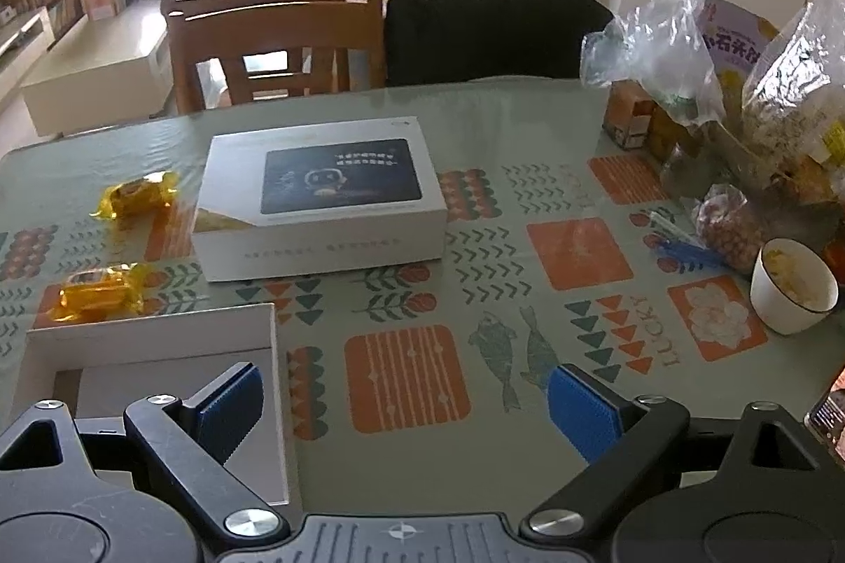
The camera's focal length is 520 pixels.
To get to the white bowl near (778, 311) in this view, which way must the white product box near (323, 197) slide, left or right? Right
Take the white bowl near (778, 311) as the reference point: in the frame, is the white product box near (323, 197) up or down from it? Up
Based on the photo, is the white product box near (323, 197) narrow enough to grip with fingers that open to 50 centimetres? Yes
